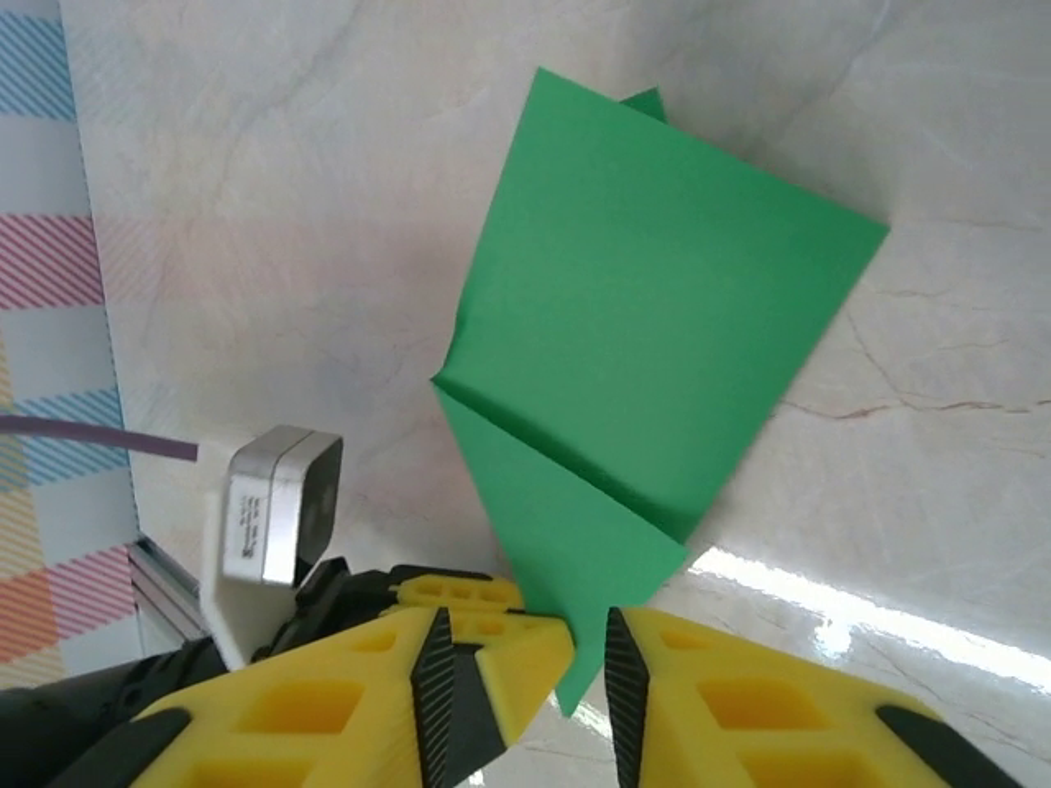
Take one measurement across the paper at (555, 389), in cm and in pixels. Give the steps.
Actual size: about 10.6 cm
Edges: (453, 341), (729, 472)
Size in pixels = sqrt((729 - 453)^2 + (472 - 341)^2) = 306 px
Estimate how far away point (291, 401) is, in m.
0.378
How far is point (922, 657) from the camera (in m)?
0.164
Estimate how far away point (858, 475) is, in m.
0.167
